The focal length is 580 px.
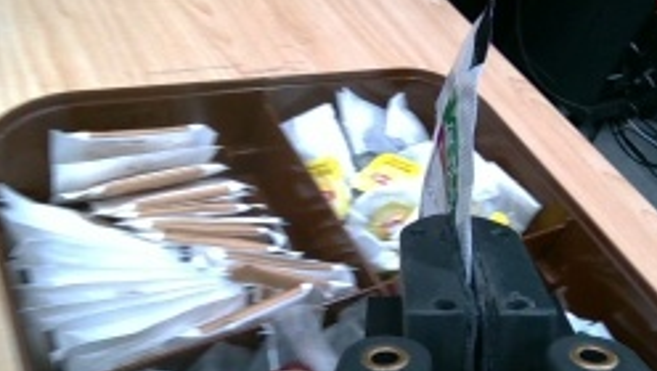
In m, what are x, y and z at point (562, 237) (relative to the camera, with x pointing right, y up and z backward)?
(0.128, -0.028, -0.299)

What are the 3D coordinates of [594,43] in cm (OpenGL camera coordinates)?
(70.3, 37.5, -145.9)

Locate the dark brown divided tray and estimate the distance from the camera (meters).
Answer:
(6,131), 0.241 meters

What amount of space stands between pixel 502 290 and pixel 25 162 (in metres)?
0.226

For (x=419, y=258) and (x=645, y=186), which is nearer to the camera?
(x=419, y=258)

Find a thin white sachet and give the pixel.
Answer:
(456,136)

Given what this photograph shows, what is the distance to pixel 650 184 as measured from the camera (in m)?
1.634

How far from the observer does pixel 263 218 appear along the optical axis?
26.7 cm

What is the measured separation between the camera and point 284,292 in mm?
226

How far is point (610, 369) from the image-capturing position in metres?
0.063

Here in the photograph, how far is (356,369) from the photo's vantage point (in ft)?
0.222

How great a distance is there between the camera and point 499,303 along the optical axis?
76 millimetres

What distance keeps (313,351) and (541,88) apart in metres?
1.579

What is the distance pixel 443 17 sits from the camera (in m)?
0.546

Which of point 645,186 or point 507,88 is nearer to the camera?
point 507,88

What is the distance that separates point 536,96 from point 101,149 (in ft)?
1.194

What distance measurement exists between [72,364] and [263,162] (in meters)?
0.154

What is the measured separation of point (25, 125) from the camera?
0.247m

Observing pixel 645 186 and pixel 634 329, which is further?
pixel 645 186
